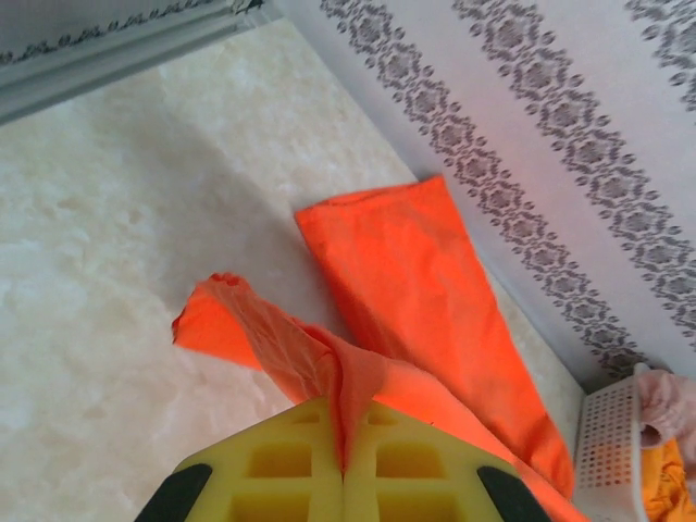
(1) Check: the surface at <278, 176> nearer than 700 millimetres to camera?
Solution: Yes.
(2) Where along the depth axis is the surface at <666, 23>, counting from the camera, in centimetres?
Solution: 43.3 centimetres.
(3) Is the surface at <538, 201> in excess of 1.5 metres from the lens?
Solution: No.
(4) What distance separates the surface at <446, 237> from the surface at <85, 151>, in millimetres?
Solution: 448 millimetres.
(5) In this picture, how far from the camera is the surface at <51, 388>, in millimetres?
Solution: 283 millimetres.
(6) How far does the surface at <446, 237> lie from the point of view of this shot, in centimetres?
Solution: 61.0 centimetres.
